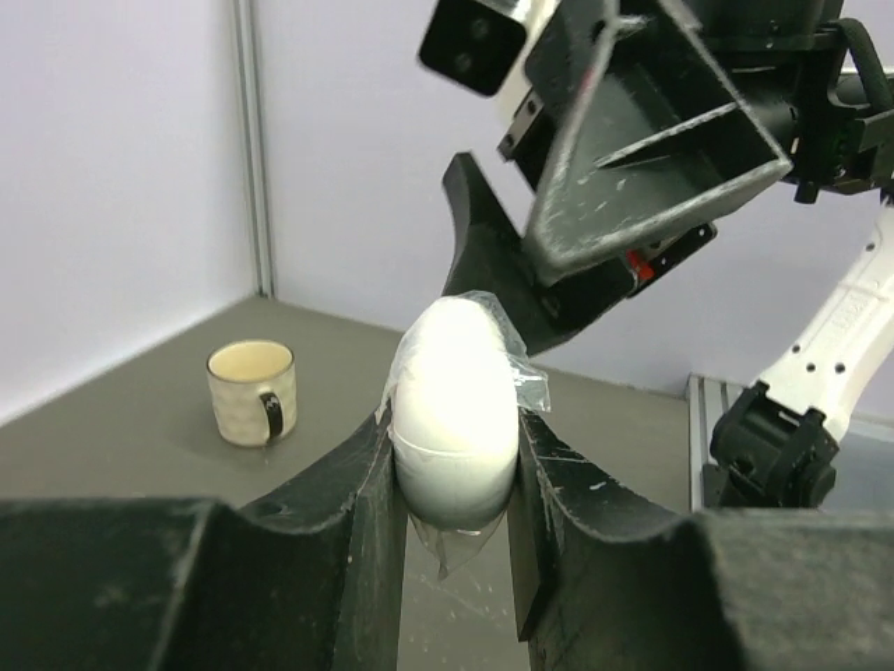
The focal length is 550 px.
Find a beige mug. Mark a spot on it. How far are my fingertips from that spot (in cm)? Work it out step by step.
Where the fingertips would meet: pixel (457, 406), depth ~ 14.9 cm
Beige mug: pixel (252, 393), depth ~ 54.4 cm
Ahead = object depth - fingertip depth = 54.4 - 14.9 = 39.5 cm
Right of the fingertips ~ -20.3 cm
Down from the fingertips ~ 3.8 cm
Total distance = sqrt(ahead**2 + right**2 + down**2) = sqrt(39.5**2 + (-20.3)**2 + 3.8**2) = 44.6 cm
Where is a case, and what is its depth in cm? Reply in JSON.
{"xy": [449, 406], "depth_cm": 9.4}
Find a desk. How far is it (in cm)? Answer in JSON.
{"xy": [126, 449], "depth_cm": 56.8}
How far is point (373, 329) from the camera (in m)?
0.862
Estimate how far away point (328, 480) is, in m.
0.089
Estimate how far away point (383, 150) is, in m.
0.817
